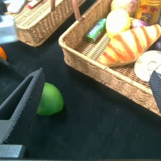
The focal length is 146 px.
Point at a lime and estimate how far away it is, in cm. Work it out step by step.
Pixel: (50, 99)
Edges: (48, 115), (56, 87)
Apparent size = √((56 - 48)² + (115 - 87)²) = 29 px
Real size ≈ 5.7 cm
Depth = focal length · real size / apparent size = 146 · 5.7 / 29 = 28.7 cm
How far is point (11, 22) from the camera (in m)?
0.184
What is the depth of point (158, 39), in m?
0.332
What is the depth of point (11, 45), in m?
0.422
